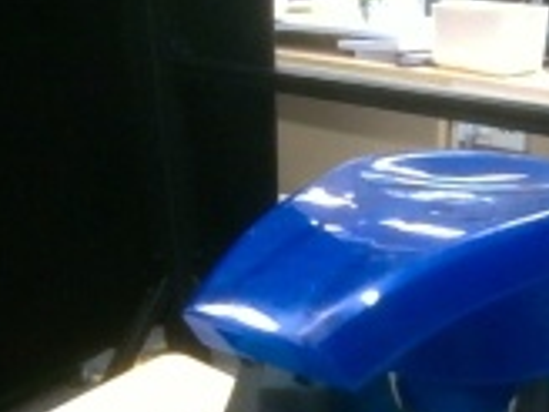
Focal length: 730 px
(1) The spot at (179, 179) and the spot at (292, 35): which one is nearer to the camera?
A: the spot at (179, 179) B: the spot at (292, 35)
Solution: A: the spot at (179, 179)
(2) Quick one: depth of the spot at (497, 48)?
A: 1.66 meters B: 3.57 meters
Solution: A: 1.66 meters
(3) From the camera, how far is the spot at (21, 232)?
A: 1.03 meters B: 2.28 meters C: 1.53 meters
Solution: C: 1.53 meters
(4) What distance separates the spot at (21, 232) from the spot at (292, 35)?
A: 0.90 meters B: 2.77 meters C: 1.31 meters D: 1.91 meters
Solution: A: 0.90 meters
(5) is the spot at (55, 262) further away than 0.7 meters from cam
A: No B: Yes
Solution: B: Yes
